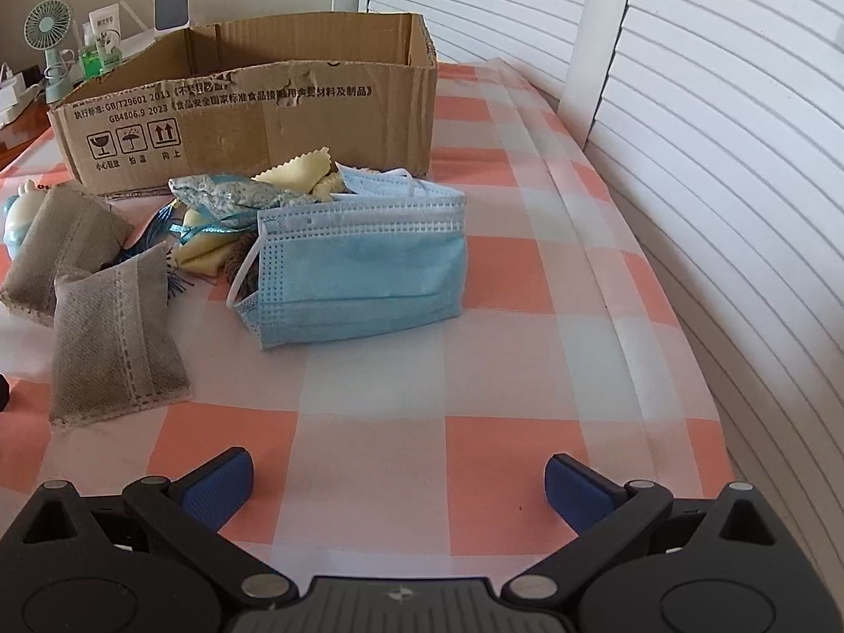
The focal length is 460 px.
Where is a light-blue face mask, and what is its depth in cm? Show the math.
Location: (353, 268)
Edges: (340, 201), (356, 336)
Size in pixels = √((356 − 340)² + (336 − 201)²) = 136 px
Actual size ≈ 5.6 cm
Distance from the camera = focal length × actual size / size in pixels = 460 × 5.6 / 136 = 18.9 cm
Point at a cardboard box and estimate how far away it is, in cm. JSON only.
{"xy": [227, 97], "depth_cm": 21.7}
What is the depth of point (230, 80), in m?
0.208
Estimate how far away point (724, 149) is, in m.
0.254
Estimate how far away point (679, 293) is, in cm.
34.5
